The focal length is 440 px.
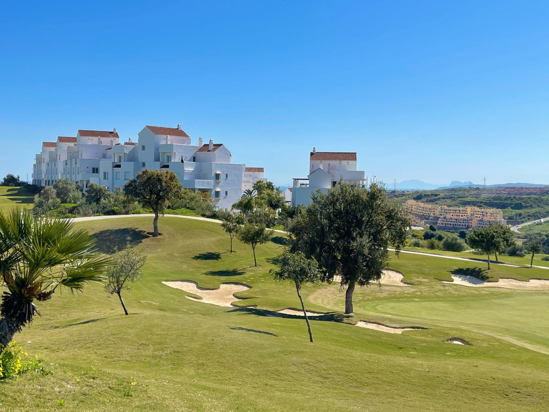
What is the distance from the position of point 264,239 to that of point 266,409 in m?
38.0

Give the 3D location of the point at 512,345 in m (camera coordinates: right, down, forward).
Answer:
(13.77, 8.03, 25.14)

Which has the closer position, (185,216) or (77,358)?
(77,358)

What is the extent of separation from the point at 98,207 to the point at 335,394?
66301 millimetres

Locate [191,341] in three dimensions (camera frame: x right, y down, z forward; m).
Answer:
(-3.62, 5.93, 19.02)

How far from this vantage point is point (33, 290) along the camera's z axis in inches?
477

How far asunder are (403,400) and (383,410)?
1522mm

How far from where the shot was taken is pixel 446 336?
85.9 ft

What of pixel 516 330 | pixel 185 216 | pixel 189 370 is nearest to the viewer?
pixel 189 370

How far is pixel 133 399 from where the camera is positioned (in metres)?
11.9

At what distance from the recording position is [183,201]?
3093 inches

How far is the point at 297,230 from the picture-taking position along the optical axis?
116 ft

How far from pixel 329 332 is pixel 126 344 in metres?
12.1

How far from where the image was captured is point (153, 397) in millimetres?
12289

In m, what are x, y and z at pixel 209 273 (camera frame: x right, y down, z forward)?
(-6.99, 7.24, 46.97)

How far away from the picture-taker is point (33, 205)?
7231 centimetres

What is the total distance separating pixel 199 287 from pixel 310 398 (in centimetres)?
2842

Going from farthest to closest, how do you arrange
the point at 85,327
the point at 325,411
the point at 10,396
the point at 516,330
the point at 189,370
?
the point at 516,330 > the point at 85,327 > the point at 189,370 > the point at 325,411 > the point at 10,396

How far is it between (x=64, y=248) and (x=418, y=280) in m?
43.7

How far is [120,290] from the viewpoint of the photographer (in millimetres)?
29406

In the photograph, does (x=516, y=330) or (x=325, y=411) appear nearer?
(x=325, y=411)

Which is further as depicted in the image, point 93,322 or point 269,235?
point 269,235

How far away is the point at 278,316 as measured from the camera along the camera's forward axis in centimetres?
3150
